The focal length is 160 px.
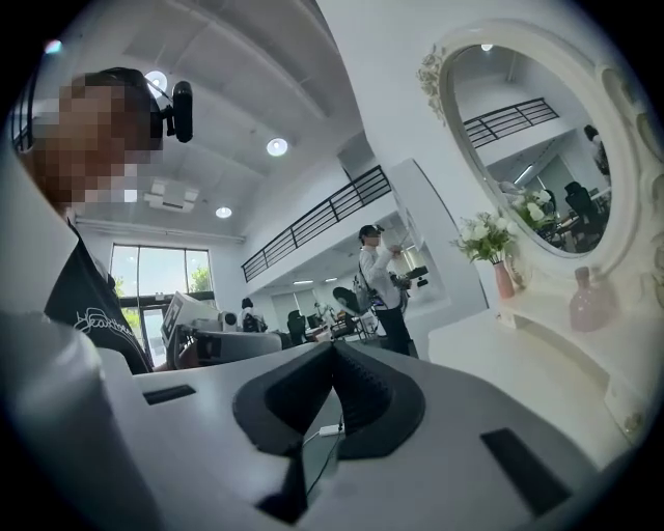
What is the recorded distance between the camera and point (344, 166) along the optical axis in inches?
157.55

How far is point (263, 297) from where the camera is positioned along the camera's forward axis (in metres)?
5.53

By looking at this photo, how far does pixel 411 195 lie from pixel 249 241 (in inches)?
225.54

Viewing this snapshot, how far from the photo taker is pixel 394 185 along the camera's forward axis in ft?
3.76

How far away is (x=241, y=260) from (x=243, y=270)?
0.39 meters

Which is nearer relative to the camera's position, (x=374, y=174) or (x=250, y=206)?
(x=374, y=174)

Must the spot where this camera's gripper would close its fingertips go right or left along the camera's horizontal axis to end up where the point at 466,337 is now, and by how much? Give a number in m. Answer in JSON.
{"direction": "right", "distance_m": 0.555}

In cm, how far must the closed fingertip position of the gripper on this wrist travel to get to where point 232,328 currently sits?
17.3

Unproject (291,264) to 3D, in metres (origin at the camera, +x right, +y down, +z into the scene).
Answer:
(-1.230, -0.007, 4.622)

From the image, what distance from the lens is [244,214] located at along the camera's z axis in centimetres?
562.7

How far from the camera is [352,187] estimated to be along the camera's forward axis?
395.1 cm

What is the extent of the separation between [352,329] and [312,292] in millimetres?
3385

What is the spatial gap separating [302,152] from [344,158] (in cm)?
145.7

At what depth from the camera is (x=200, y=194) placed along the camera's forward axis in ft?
13.34

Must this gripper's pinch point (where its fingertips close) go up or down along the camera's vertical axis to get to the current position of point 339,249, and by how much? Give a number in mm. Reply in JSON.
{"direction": "up", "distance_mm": 486}

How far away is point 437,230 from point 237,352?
1.25 metres

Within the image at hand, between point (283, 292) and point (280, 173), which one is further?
point (283, 292)

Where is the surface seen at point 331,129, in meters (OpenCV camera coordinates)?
(-0.018, -4.185, 3.946)

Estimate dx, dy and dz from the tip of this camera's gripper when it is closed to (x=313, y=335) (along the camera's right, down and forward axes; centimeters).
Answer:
(-43.4, 164.9, 349.9)

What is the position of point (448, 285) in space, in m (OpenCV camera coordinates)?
(0.808, 0.142, 0.941)

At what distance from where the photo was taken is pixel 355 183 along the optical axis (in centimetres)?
386.6

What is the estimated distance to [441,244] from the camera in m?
0.97

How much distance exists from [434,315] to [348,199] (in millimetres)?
3628

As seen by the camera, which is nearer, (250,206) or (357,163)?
(357,163)

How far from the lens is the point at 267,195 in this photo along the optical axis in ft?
16.65
